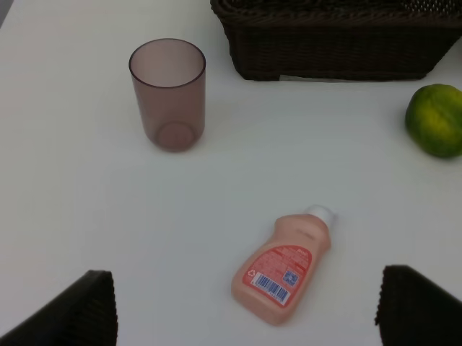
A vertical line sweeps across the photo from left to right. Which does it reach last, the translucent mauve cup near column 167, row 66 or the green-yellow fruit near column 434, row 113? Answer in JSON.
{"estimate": "the green-yellow fruit"}
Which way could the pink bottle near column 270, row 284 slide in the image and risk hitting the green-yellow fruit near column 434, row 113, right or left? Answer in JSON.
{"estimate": "right"}
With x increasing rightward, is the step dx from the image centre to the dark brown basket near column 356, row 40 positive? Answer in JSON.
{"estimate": "yes"}
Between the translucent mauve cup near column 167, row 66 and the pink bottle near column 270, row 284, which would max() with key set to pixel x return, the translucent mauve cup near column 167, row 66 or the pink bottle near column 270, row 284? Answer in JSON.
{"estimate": "the pink bottle"}
